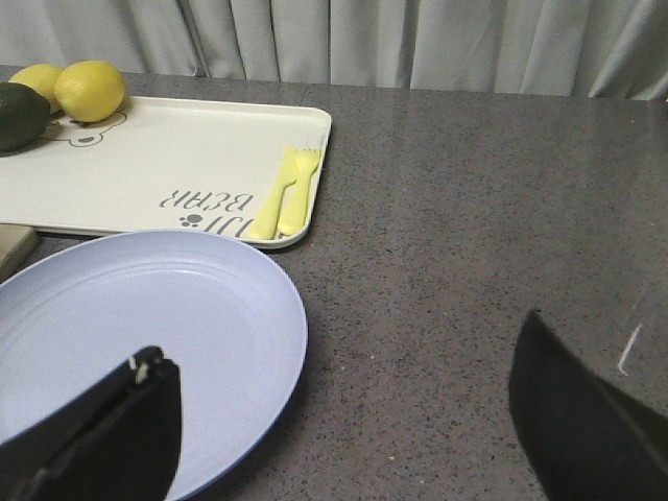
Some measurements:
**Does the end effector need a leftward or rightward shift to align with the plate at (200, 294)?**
Left

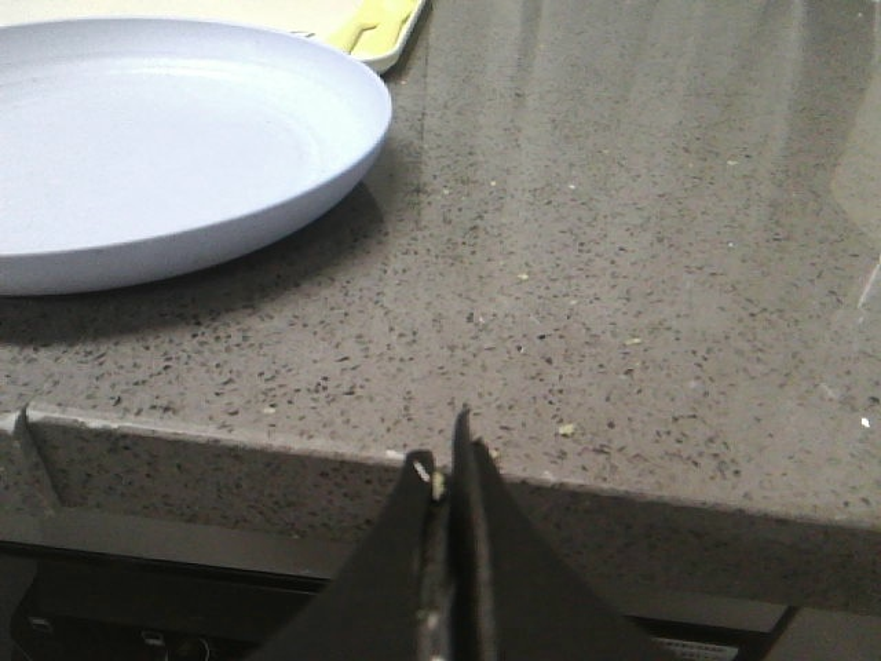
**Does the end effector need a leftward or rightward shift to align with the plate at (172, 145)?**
Left

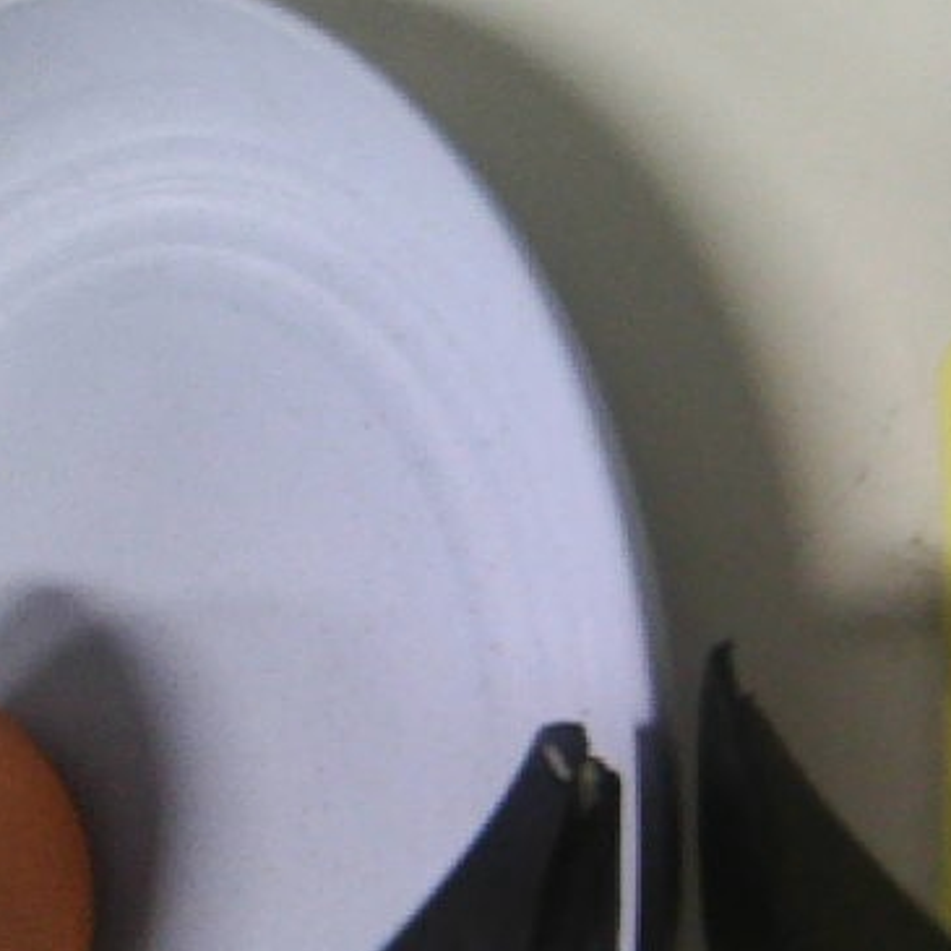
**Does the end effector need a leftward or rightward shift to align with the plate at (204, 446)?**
Left

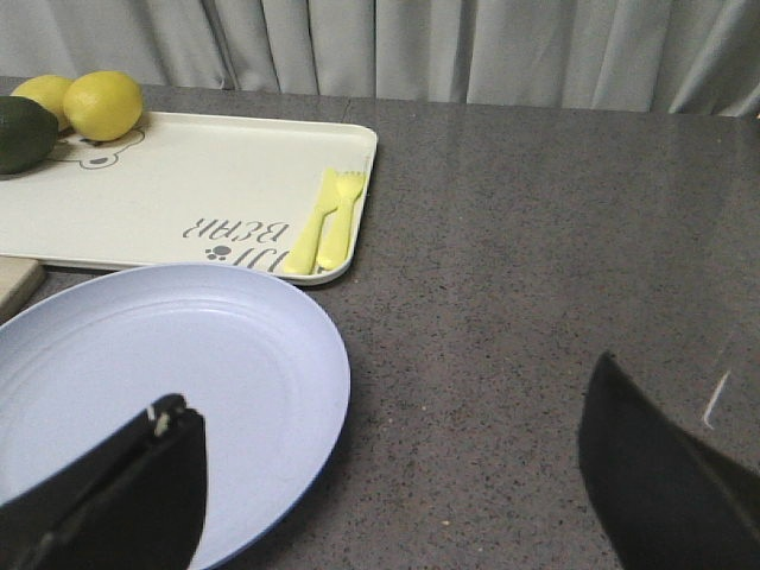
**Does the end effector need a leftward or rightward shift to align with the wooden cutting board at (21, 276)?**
Left

